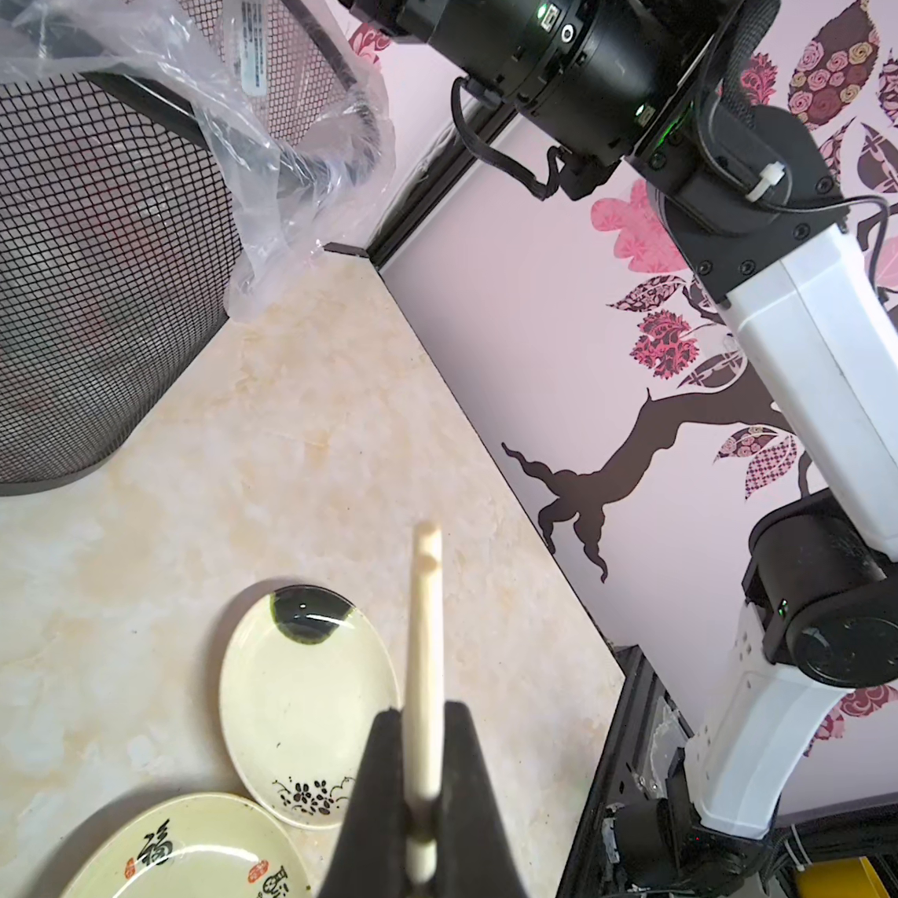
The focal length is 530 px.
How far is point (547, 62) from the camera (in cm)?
21.5
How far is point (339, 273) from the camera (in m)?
0.765
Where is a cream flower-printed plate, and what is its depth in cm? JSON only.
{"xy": [308, 673], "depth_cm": 39.5}
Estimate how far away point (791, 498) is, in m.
0.702
